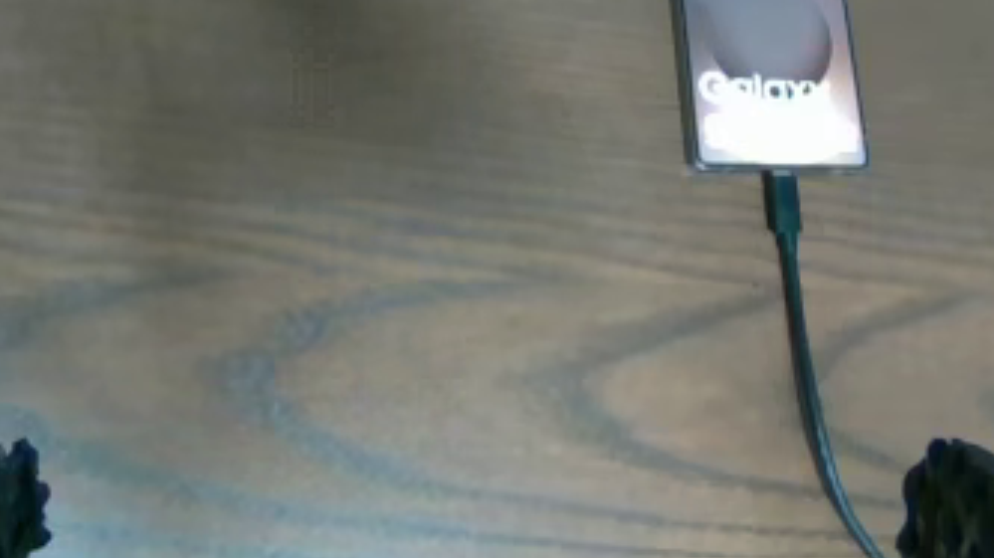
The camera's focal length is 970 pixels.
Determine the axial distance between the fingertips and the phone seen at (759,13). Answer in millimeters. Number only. 318
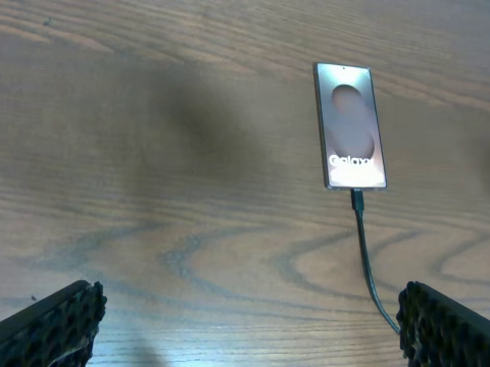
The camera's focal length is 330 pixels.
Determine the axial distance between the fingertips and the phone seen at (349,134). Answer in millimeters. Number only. 319
